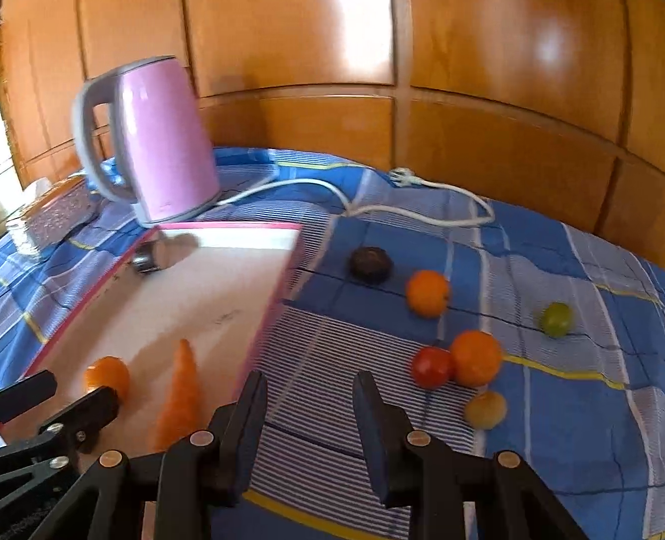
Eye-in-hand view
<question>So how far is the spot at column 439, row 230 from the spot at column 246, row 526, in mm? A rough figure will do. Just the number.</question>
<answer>356</answer>
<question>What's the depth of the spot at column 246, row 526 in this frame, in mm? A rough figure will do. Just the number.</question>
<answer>117</answer>
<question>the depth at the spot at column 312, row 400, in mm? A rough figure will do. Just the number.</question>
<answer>188</answer>
